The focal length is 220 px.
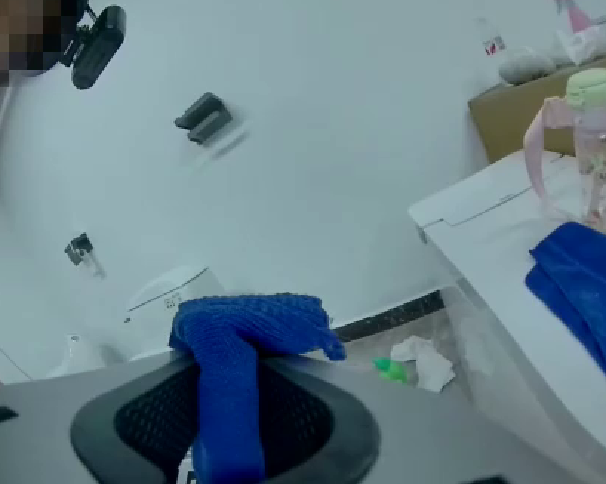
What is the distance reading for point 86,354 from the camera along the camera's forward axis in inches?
37.17

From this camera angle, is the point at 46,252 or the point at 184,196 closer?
the point at 184,196

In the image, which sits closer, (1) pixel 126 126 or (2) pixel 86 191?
(1) pixel 126 126

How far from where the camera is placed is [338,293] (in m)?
0.928

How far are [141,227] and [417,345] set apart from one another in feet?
4.233

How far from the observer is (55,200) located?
2.880ft

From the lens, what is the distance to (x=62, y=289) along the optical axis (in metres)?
1.148

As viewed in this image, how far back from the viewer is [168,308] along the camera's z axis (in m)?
0.653

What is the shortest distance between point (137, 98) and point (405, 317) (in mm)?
1488

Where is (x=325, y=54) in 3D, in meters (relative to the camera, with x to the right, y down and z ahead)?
(0.114, -0.616, 0.638)

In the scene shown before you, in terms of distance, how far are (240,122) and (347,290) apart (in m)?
0.763

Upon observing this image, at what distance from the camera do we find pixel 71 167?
801mm

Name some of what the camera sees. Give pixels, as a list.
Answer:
- blue cloth (249, 321)

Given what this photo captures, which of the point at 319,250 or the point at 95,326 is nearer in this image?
the point at 319,250

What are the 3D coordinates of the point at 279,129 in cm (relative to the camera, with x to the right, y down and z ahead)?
(-6.6, -38.9, 73.1)

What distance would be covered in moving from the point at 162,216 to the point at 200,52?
71.8 centimetres

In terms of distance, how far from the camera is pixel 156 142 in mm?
756

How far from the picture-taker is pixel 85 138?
746mm
